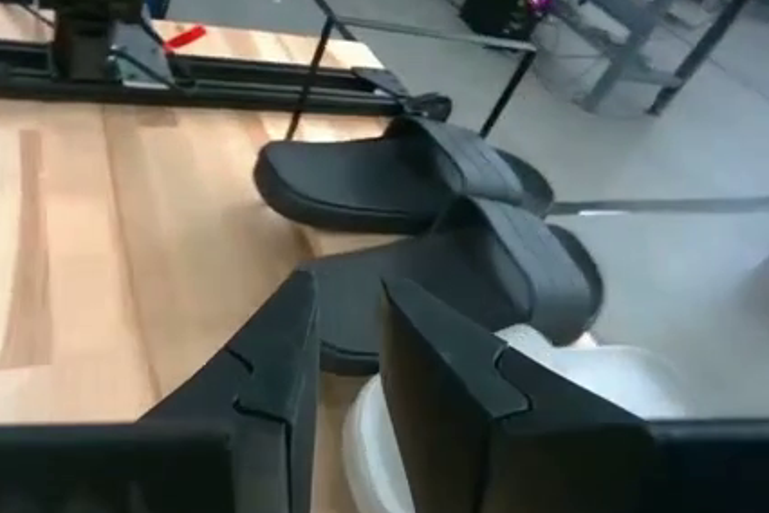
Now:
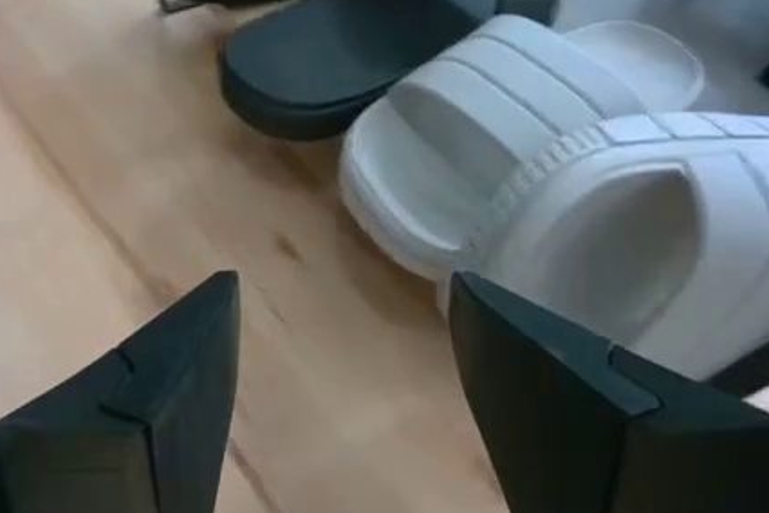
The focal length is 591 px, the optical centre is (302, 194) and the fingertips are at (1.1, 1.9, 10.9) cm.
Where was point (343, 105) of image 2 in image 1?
[370, 357]
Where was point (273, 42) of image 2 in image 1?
[334, 280]
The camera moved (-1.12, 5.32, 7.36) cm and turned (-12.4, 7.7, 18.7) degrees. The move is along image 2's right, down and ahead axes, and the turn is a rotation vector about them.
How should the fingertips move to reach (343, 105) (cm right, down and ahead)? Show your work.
In image 1: (370, 357)
Lens distortion: small
With the camera's turn undone = (370, 357) rotated by (12.4, -7.7, -18.7) degrees = (317, 210)
Parallax in y = 210 − 105 = 105 px
Pixels from centre = 210 − 194 = 16 px
Depth = (focal length × move down − pixels from centre × move ahead) ÷ parallax = (591 × 5.32 − 16 × 7.36) ÷ 105 = (3144.12 − 117.76) ÷ 105 = 3026.36 ÷ 105 = 28.8 cm
Right of the camera = (x − centre x) × depth ÷ focal length = (343 − 302) × 28.8 ÷ 591 = 2.0 cm
Down from the camera = (y − centre y) × depth ÷ focal length = (105 − 194) × 28.8 ÷ 591 = -4.3 cm
Offset = (right, down, depth) − fingertips = (2.0, -4.3, 28.8) − (1.1, 1.9, 10.9) = (0.9, -6.2, 17.9) cm
Would the fingertips close on that exact spot? no
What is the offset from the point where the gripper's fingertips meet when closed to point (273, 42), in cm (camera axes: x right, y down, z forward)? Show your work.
In image 1: (334, 280)
Lens distortion: small
With the camera's turn undone = (334, 280) rotated by (12.4, -7.7, -18.7) degrees = (261, 152)
Parallax in y = 152 − 42 = 110 px
Pixels from centre = 152 − 194 = -42 px
Depth = (focal length × move down − pixels from centre × move ahead) ÷ parallax = (591 × 5.32 − (-42) × 7.36) ÷ 110 = (3144.12 − (-309.12)) ÷ 110 = 3453.24 ÷ 110 = 31.4 cm
Right of the camera = (x − centre x) × depth ÷ focal length = (273 − 302) × 31.4 ÷ 591 = -1.5 cm
Down from the camera = (y − centre y) × depth ÷ focal length = (42 − 194) × 31.4 ÷ 591 = -8.1 cm
Offset = (right, down, depth) − fingertips = (-1.5, -8.1, 31.4) − (1.1, 1.9, 10.9) = (-2.6, -10.0, 20.5) cm
Would the fingertips close on that exact spot? no
